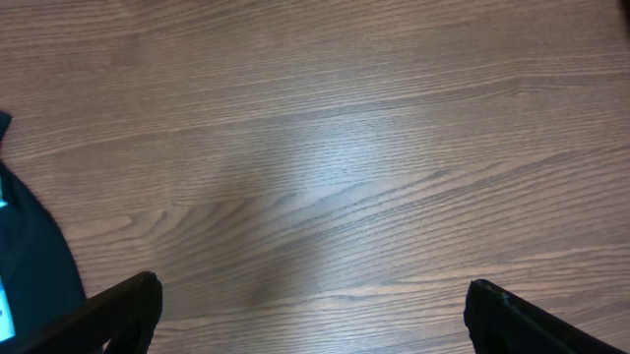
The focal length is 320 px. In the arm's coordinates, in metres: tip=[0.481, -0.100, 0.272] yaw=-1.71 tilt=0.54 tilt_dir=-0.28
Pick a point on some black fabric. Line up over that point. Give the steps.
Black fabric: pixel (37, 268)
Where the gripper would land: (295, 226)
Error right in the image ~ -0.278 m
Error up in the image ~ -0.048 m
Image right, in the arm's axes = (cos(yaw), sin(yaw)) = (cos(-1.71), sin(-1.71)) = (-0.139, -0.990)
Image up, in the arm's axes = (-sin(yaw), cos(yaw)) = (0.990, -0.139)
Move = error right * image right + error up * image up = -0.278 * (-0.139, -0.990) + (-0.048) * (0.990, -0.139) = (-0.009, 0.282) m
New position = tip + move = (0.481, -0.100) + (-0.009, 0.282) = (0.472, 0.182) m
Distance to move = sqrt((-0.009)**2 + 0.282**2) = 0.282 m
Already lined up (within 0.02 m)? 0.282 >= 0.02, so no
